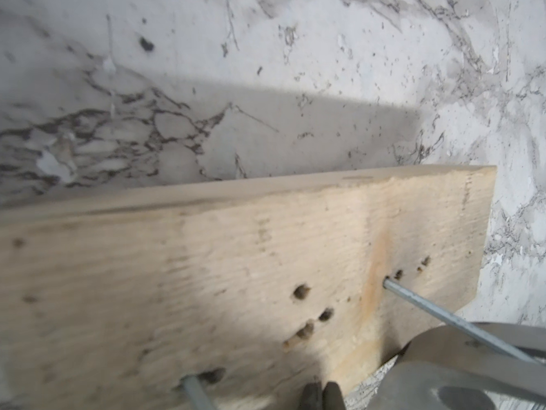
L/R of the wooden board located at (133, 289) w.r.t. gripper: left
